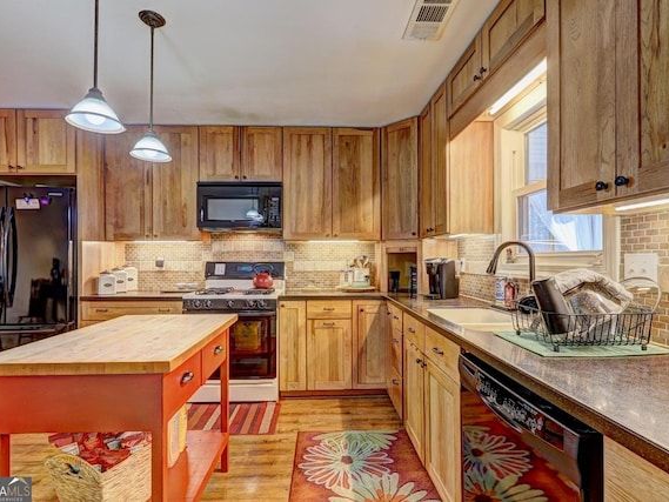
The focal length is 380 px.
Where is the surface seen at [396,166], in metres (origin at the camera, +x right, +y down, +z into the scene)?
(0.56, -0.76, 3.43)

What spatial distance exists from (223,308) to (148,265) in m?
1.16

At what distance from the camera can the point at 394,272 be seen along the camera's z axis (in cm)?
365

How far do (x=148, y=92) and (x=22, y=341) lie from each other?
2.20 m

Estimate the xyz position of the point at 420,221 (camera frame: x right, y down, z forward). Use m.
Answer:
(0.74, -0.25, 3.27)

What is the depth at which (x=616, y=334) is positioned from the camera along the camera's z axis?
1210 mm

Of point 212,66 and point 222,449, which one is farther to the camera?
point 212,66

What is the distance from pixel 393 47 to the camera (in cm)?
224

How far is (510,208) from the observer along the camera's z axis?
2.54 metres

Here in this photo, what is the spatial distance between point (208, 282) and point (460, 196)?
2442mm

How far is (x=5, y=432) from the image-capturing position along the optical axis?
1.26 metres

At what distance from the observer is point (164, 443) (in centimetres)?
127

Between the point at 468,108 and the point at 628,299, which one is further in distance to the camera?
the point at 468,108

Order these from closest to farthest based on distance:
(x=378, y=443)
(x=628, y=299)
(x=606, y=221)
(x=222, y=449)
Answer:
(x=628, y=299), (x=606, y=221), (x=222, y=449), (x=378, y=443)

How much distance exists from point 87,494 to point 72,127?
296 cm

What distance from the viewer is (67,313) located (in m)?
3.09

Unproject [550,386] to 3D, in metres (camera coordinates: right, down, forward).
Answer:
(0.49, 0.31, 0.86)

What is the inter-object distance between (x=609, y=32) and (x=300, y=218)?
2.70 meters

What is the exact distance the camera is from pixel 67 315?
10.1 feet

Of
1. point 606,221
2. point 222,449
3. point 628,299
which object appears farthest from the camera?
point 222,449

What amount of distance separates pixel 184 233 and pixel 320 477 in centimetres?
239

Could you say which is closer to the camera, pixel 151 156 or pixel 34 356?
pixel 34 356

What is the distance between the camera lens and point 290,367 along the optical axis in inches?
127
